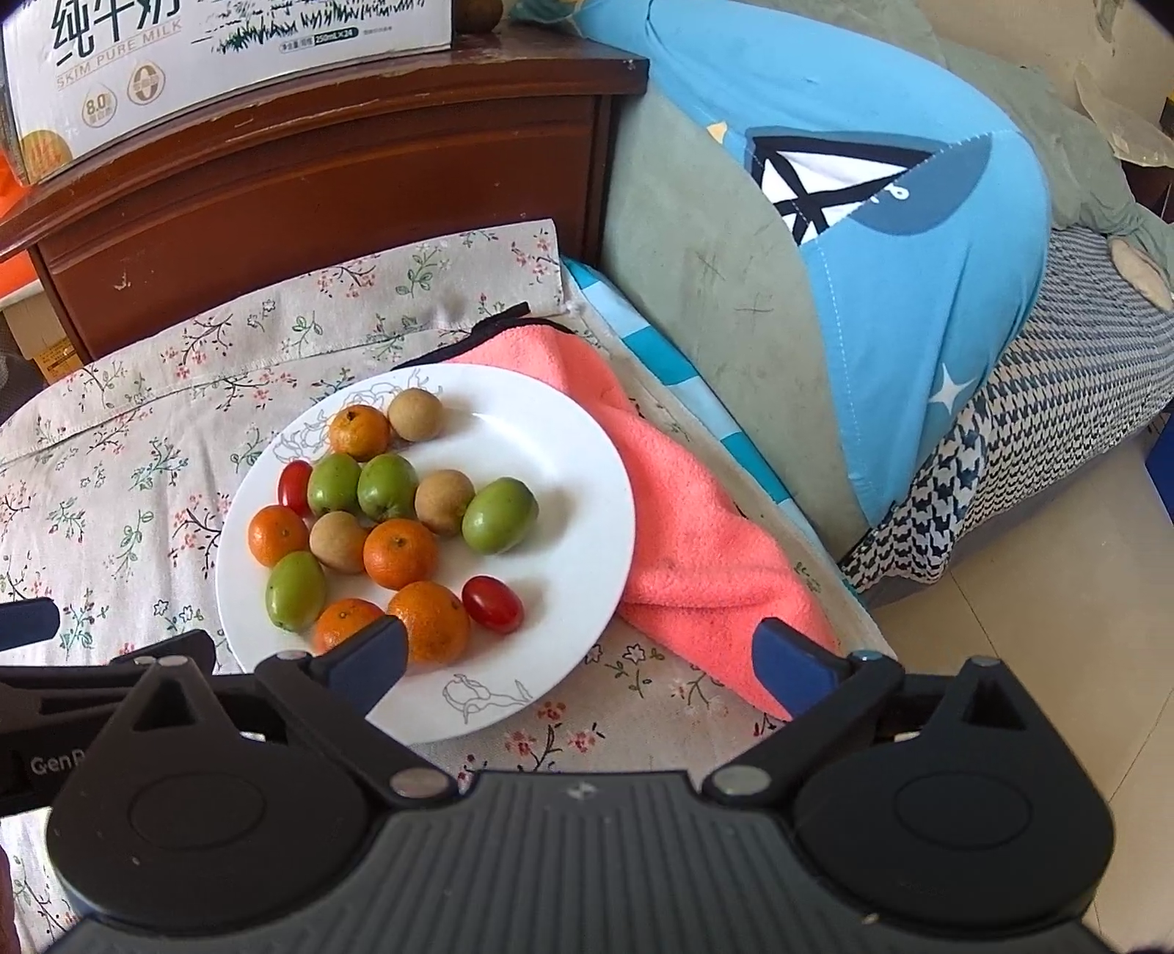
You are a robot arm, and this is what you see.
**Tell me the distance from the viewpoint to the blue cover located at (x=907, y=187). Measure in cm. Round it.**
It's 17 cm away.

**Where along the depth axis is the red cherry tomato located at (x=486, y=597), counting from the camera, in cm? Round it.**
Depth: 21 cm.

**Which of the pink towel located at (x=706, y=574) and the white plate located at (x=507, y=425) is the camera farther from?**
Farther: the white plate

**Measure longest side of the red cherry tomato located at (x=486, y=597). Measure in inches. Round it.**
1 in or so.

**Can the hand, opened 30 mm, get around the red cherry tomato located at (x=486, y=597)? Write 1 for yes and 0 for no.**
1

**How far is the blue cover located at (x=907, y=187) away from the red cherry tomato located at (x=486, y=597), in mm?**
The distance is about 240 mm.

